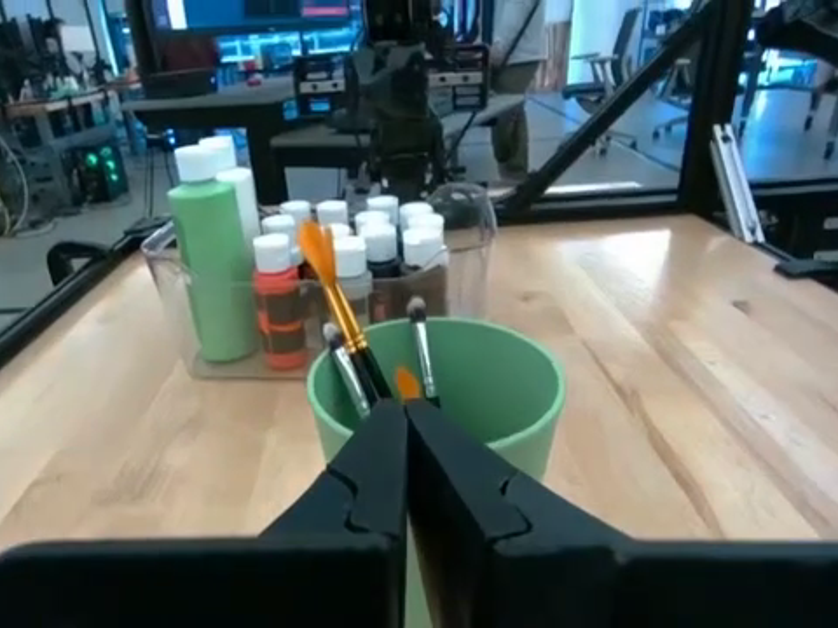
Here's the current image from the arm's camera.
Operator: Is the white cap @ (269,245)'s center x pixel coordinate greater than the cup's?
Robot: no
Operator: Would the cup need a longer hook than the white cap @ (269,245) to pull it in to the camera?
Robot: no
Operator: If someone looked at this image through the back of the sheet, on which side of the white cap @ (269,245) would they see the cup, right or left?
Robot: left
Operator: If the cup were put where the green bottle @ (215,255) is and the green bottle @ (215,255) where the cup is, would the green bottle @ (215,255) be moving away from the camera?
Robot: no
